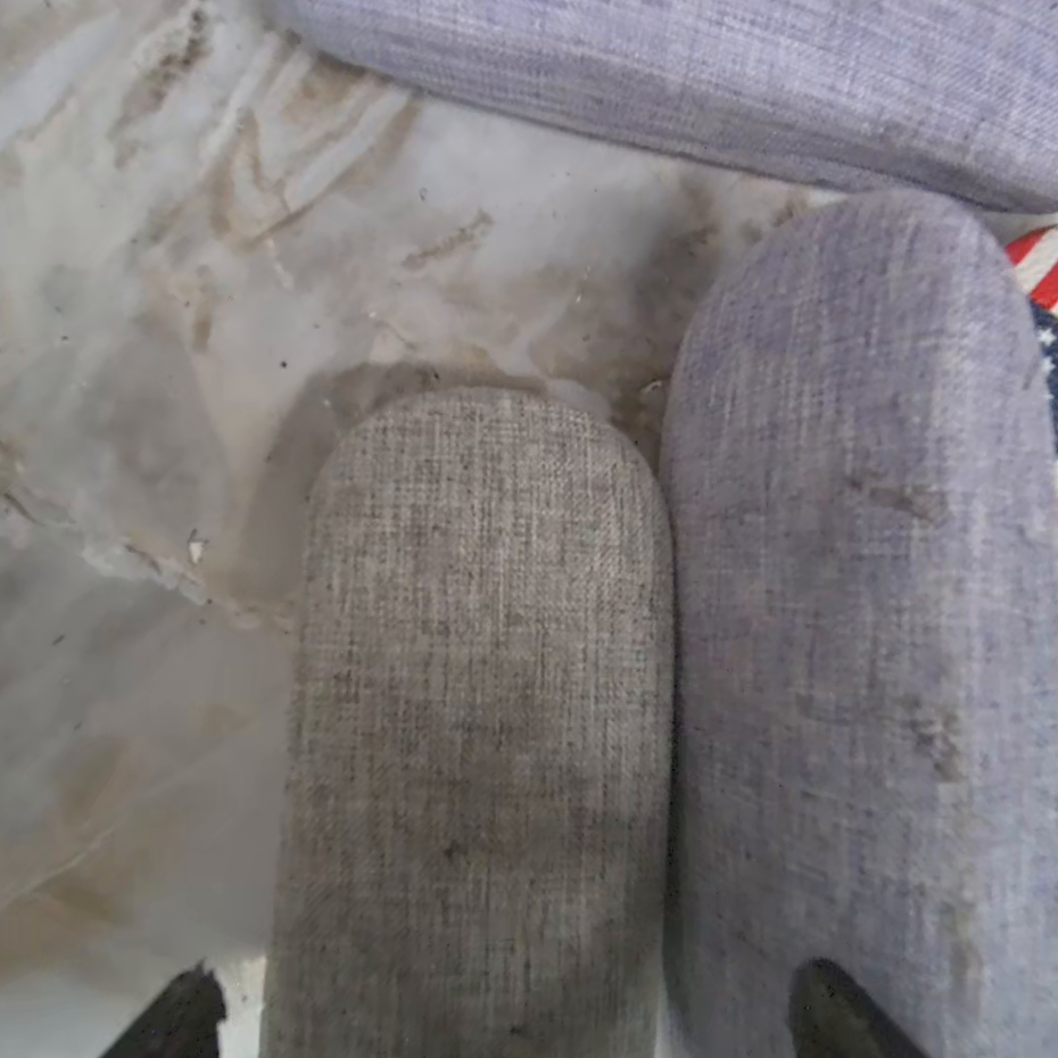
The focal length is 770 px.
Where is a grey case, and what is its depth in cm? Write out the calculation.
Pixel: (473, 750)
Edges: (287, 801), (666, 830)
Apparent span = sqrt((666 - 287)^2 + (830 - 801)^2) = 380 px
True span: about 5.5 cm
Depth = focal length * true span / apparent span = 770 * 5.5 / 380 = 11.1 cm
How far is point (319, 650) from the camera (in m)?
0.109
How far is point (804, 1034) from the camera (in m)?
0.088
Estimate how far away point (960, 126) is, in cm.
11.9
